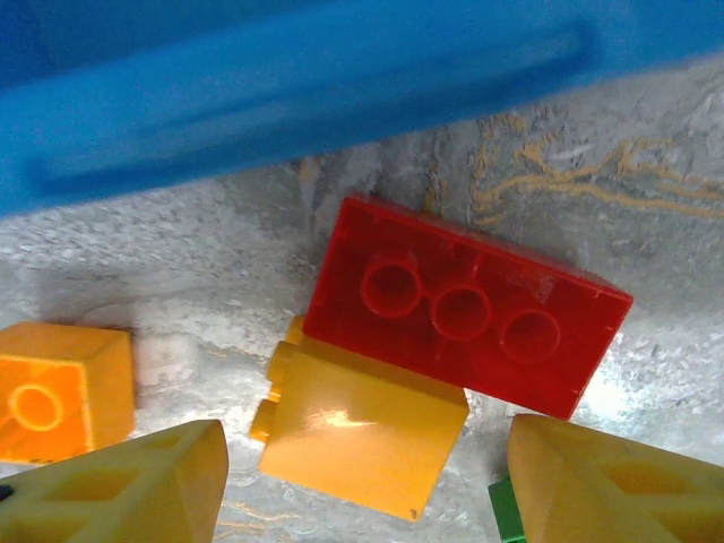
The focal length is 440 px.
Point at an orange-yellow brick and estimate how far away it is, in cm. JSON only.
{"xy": [362, 419], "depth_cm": 9.2}
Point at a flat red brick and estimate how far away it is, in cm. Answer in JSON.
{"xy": [464, 306], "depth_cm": 9.7}
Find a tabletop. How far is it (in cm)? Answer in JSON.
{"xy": [656, 226], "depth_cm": 10.9}
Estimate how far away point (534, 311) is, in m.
0.094
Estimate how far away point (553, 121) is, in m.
0.104
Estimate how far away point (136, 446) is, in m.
0.077
